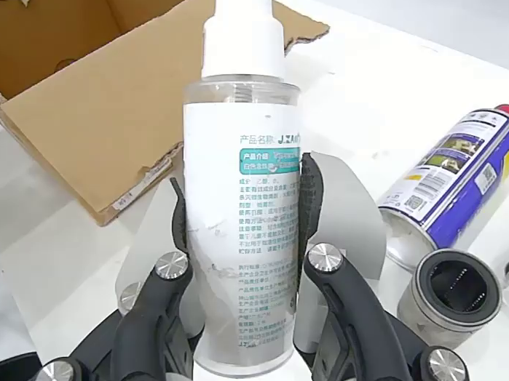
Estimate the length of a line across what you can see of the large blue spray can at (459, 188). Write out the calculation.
Physical size: about 6.3 cm
Opposite edges: (425, 154), (480, 209)
Apparent size = sqrt((480 - 425)^2 + (209 - 154)^2) = 78 px
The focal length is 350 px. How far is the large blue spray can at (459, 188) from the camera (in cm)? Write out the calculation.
Depth = focal length * physical size / apparent size = 350 * 6.3 / 78 = 28.3 cm
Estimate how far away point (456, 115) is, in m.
0.409
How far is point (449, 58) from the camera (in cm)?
47.6
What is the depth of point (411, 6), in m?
1.875
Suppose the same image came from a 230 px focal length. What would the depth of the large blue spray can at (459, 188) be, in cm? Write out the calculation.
Depth = focal length * physical size / apparent size = 230 * 6.3 / 78 = 18.6 cm
